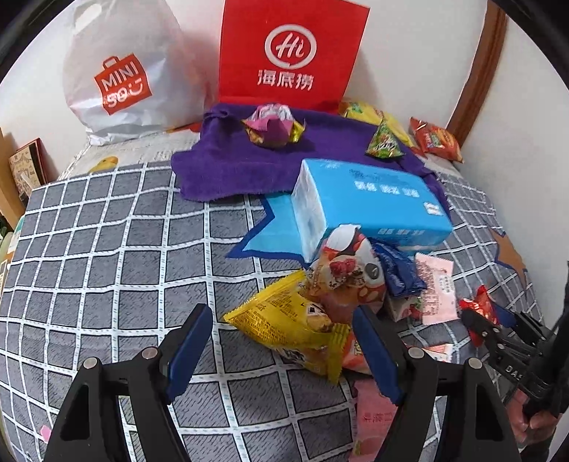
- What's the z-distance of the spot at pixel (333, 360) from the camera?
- 0.116 metres.
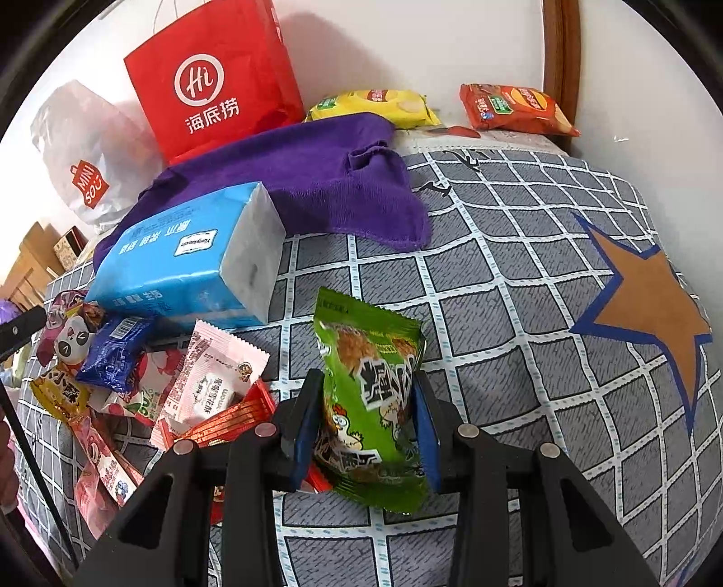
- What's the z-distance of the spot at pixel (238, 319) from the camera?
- 0.149 metres.
